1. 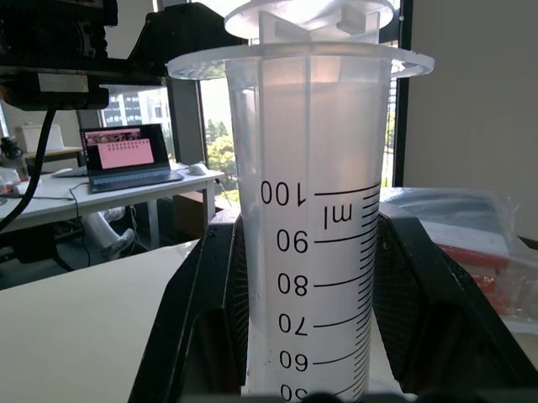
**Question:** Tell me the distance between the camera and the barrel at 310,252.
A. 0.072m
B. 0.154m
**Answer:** A

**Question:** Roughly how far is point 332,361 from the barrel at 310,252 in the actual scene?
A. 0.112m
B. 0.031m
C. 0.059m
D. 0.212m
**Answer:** B

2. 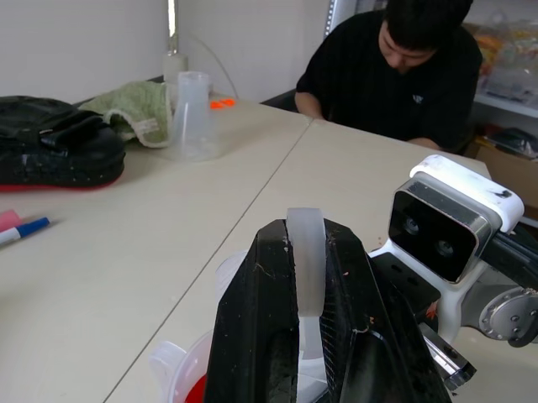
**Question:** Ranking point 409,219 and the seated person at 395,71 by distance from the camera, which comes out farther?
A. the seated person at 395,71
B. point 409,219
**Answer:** A

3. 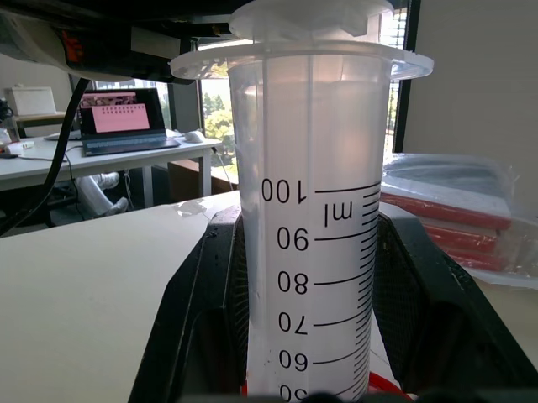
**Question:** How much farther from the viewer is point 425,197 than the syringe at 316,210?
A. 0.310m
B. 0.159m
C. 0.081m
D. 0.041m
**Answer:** A

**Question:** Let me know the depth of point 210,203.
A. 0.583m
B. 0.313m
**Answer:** A

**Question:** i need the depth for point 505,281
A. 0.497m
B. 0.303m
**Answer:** B

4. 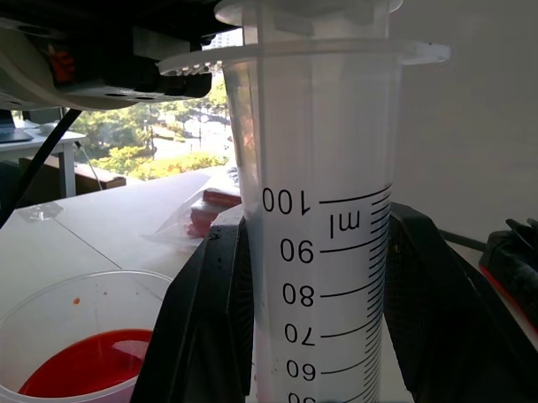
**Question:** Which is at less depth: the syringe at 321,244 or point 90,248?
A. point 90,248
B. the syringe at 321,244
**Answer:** B

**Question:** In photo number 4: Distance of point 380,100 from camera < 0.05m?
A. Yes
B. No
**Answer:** B

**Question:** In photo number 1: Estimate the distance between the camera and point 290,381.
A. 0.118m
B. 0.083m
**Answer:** B

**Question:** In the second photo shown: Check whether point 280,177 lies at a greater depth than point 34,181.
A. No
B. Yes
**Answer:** B

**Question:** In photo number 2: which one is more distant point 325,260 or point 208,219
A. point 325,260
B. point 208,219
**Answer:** B

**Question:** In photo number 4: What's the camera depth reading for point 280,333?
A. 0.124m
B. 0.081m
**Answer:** B

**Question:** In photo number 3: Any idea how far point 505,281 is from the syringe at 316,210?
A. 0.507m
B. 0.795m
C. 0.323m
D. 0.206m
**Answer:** C

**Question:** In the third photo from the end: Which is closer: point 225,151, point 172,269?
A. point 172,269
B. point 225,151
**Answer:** A

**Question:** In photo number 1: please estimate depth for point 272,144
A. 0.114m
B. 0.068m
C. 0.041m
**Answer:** B

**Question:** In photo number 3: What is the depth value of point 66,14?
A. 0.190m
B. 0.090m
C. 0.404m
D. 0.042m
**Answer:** B

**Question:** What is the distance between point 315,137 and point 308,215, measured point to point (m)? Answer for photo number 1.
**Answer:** 0.016m

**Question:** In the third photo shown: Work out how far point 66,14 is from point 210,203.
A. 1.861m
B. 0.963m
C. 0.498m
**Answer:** C

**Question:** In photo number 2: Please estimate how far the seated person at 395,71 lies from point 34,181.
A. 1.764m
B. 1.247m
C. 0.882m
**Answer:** C

